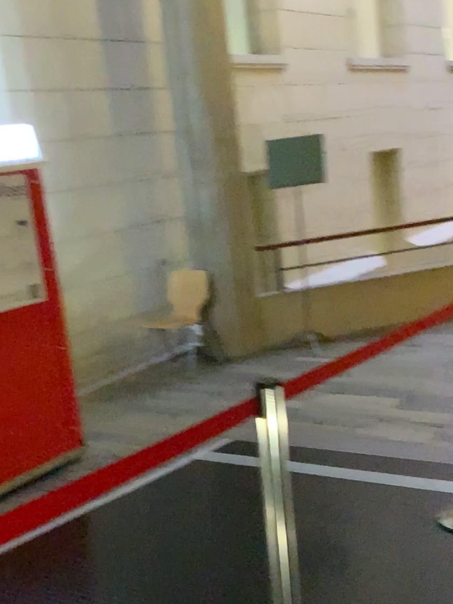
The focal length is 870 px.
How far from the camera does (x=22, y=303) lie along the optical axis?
4.86 metres

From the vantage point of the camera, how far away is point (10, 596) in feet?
10.7

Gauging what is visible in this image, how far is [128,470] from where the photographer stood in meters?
1.68

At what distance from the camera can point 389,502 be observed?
406cm

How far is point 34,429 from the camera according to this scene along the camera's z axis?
4.85 meters

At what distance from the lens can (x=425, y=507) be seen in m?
3.96

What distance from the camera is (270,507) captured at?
2.10 metres
